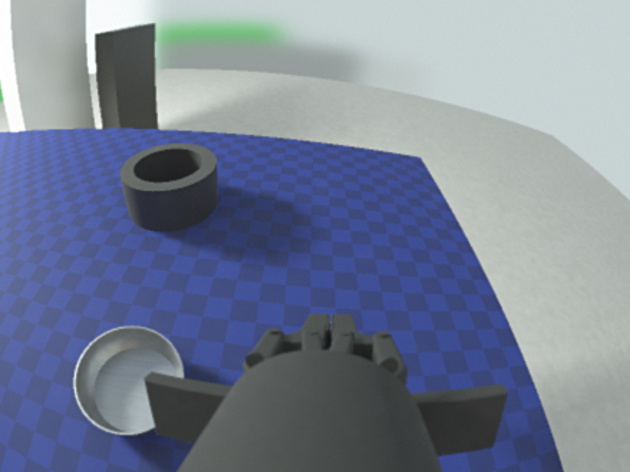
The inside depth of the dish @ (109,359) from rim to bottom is 1.8cm.
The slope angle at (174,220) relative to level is 90 degrees.
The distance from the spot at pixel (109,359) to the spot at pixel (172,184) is 16.5cm.
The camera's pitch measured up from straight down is 51 degrees.
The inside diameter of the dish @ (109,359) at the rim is 7.4cm.
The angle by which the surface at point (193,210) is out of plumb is 0 degrees.
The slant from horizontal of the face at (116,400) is 0 degrees.
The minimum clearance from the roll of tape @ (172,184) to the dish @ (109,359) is 12.6cm.
